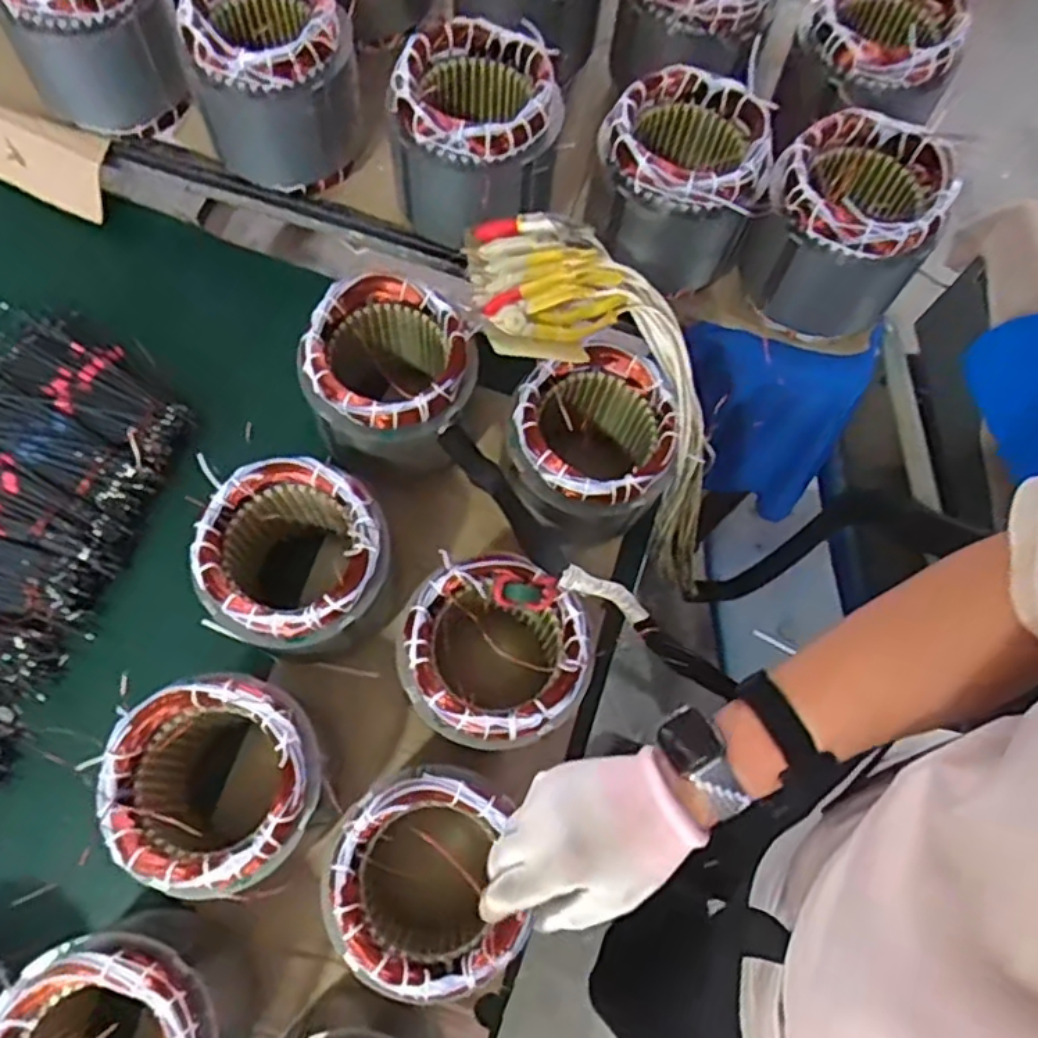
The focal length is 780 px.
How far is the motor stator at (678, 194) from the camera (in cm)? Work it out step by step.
Edges: (675, 64), (675, 295)
Physical size ≈ 21.4 cm
Apparent size = 295 - 64 = 231 px
Depth = focal length × physical size / apparent size = 780 × 21.4 / 231 = 72.3 cm
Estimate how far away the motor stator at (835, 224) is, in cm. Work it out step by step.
Edges: (891, 117), (798, 335)
Physical size ≈ 21.7 cm
Apparent size = √((891 - 798)² + (335 - 117)²) = 237 px
Depth = focal length × physical size / apparent size = 780 × 21.7 / 237 = 71.4 cm
